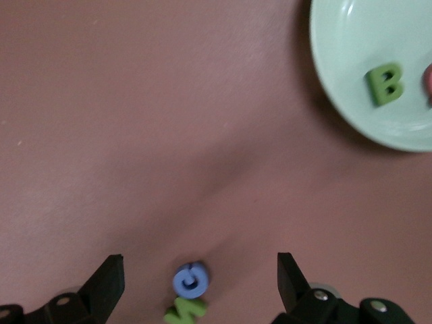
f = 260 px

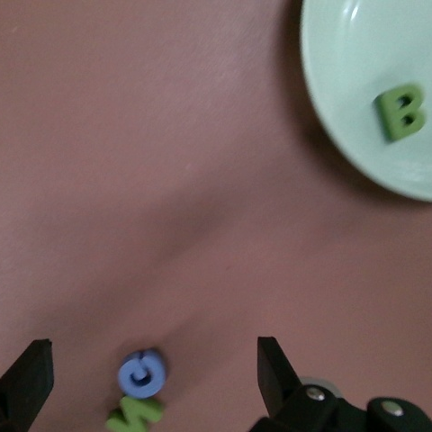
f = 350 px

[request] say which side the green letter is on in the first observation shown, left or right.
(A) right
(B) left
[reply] A
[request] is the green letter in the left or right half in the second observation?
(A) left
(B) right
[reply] B
